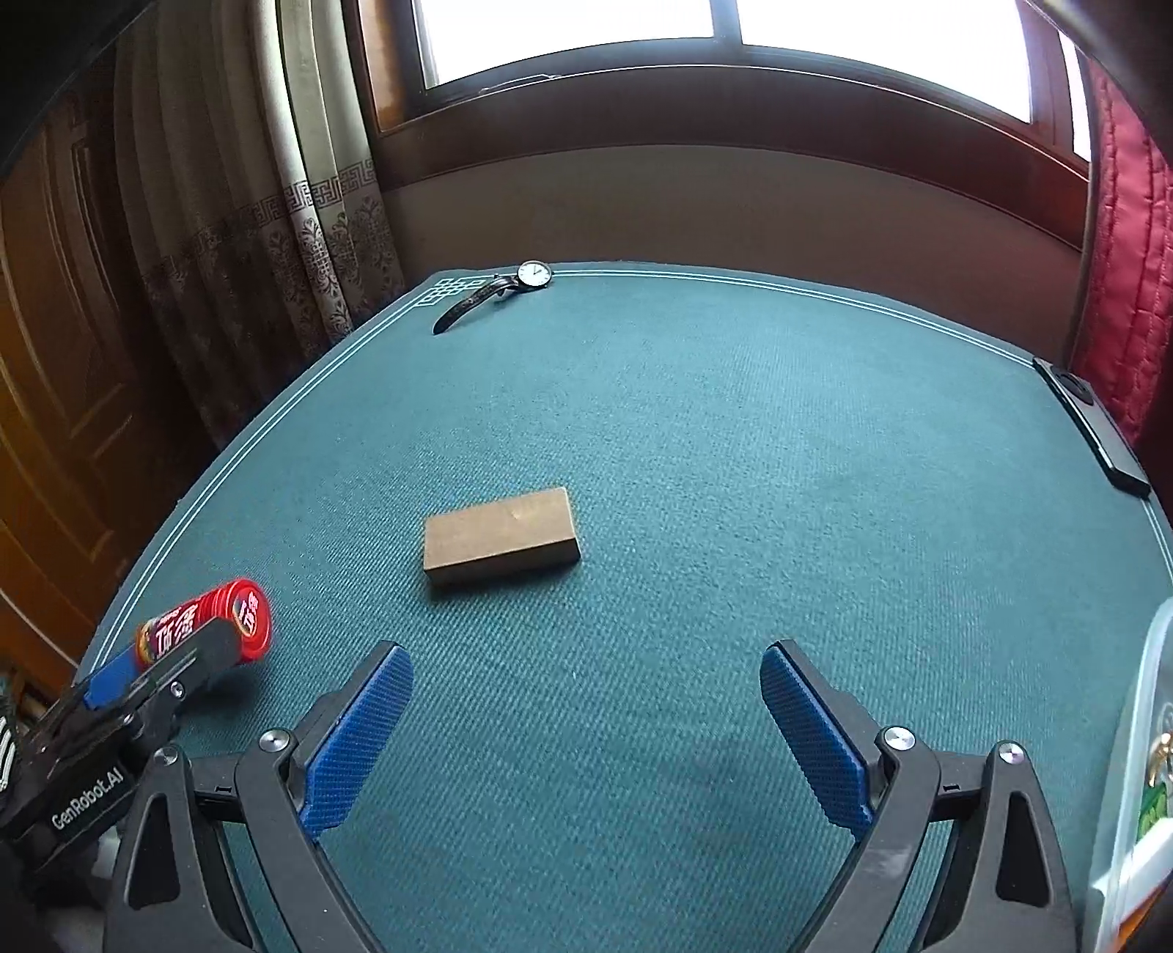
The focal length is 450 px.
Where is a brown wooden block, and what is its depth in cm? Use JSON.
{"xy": [501, 534], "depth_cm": 16.6}
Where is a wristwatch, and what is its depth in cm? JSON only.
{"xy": [518, 282], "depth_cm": 36.3}
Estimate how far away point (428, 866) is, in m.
0.10
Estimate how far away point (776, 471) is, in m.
0.19
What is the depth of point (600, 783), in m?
0.12
